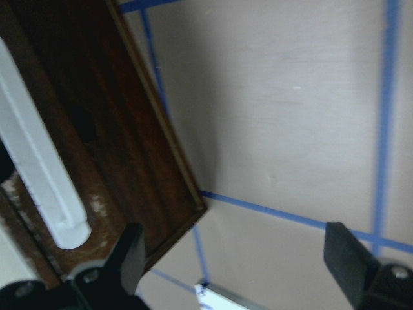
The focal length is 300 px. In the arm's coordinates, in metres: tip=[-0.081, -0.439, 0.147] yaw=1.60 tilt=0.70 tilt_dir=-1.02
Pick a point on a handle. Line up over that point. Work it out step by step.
Handle: at (38, 175)
Spot straight below the gripper: (333, 123)
Gap right in the image ≈ -0.170 m
Gap up in the image ≈ -0.019 m
Image right, in the arm's axes = (cos(yaw), sin(yaw)) = (cos(1.60), sin(1.60)) = (-0.029, 1.000)
Image up, in the arm's axes = (-sin(yaw), cos(yaw)) = (-1.000, -0.029)
Move = gap right × image right + gap up × image up = -0.170 × (-0.029, 1.000) + (-0.019) × (-1.000, -0.029) = (0.024, -0.169) m
Goal = tip + move = (-0.081, -0.439) + (0.024, -0.169) = (-0.057, -0.608) m
Distance to move = √(0.024² + (-0.169)²) = 0.171 m
Lined up before moving (within 0.02 m)? 0.171 ≥ 0.02, so no
